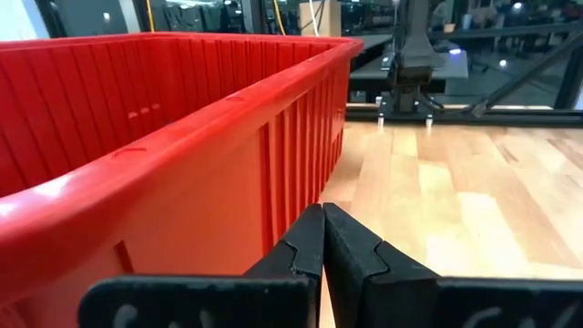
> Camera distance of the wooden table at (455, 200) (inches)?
It's about 15.9 inches away.
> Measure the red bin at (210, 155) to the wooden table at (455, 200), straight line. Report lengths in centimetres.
Approximately 39.3 centimetres.
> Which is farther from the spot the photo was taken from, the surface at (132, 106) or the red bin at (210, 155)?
Looks like the surface at (132, 106).
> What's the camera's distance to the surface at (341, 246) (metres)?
Around 0.075 metres.
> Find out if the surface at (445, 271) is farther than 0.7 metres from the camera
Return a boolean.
false
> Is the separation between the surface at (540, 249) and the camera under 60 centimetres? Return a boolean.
true
